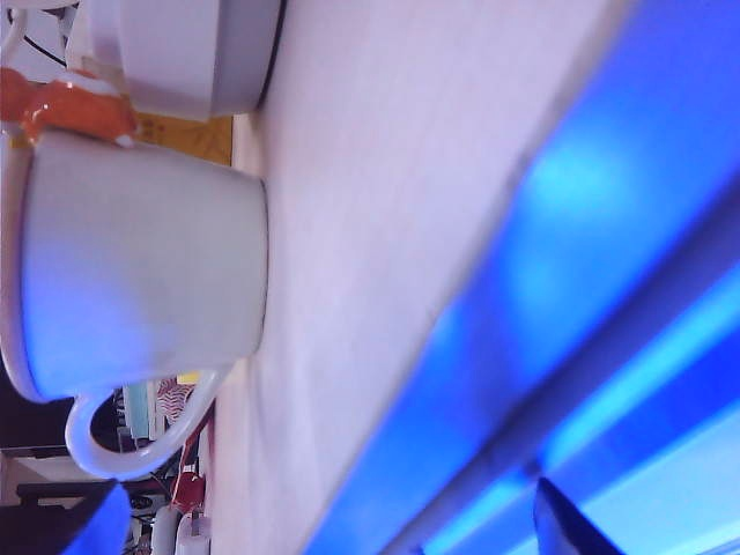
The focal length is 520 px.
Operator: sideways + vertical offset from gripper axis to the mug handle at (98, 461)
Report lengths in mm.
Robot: Left 102mm / down 90mm.
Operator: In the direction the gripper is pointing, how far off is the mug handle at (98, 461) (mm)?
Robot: ~75mm.
